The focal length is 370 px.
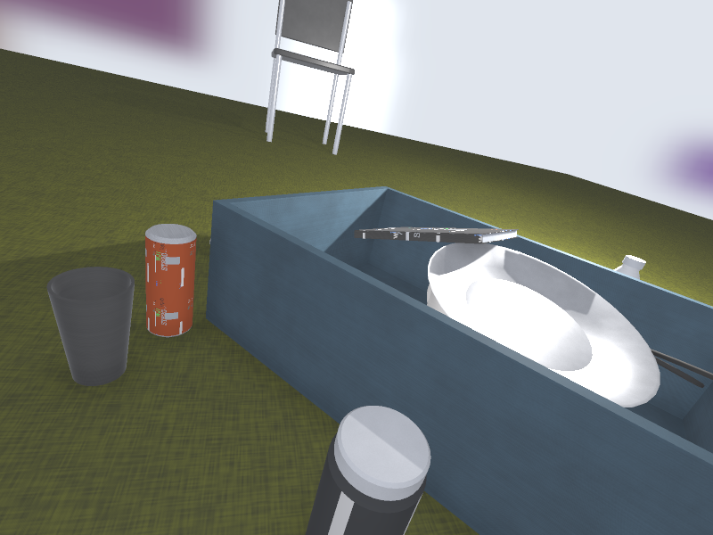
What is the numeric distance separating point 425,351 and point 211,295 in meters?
0.309

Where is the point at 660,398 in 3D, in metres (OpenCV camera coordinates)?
(0.453, 0.194, 0.550)

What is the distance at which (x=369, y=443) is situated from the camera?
0.758 feet

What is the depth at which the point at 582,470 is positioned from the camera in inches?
10.26

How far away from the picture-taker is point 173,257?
0.414 metres

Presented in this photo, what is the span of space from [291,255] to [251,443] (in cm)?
18.7

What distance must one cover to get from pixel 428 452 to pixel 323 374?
0.595 feet

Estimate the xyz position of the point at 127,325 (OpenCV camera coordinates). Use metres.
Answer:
(-0.229, 0.057, 0.369)

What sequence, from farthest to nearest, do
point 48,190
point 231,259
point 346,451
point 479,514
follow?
1. point 48,190
2. point 231,259
3. point 479,514
4. point 346,451

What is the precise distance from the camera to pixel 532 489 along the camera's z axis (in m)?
0.285

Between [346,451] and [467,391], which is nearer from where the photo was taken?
[346,451]

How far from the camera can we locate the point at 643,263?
0.614 m

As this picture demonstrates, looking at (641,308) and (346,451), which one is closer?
(346,451)

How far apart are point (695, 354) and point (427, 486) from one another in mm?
449

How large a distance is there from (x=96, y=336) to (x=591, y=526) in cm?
43.6

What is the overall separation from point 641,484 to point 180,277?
45.3 centimetres

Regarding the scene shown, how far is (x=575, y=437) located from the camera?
0.848 ft

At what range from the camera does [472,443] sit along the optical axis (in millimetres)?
308

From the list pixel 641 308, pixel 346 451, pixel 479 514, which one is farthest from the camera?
pixel 641 308

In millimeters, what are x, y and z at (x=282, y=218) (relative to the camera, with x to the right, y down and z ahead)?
(-107, -70, 533)

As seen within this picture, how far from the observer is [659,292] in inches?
20.62

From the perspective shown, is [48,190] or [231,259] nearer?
[231,259]

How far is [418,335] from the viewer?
316mm
